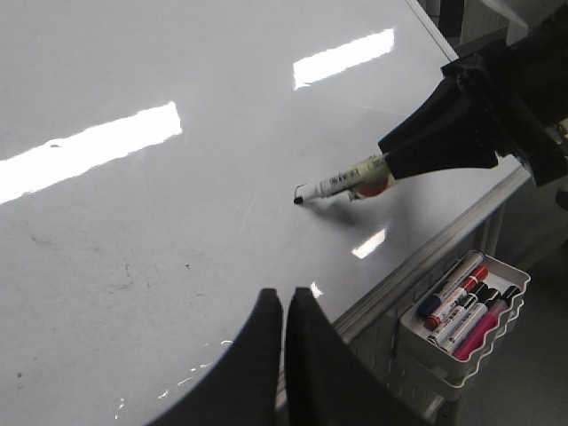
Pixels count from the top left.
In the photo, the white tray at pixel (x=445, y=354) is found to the right of the gripper.
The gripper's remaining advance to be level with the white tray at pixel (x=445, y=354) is 29.3 cm.
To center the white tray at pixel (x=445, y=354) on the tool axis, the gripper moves 18.1 cm right and 26.2 cm down.
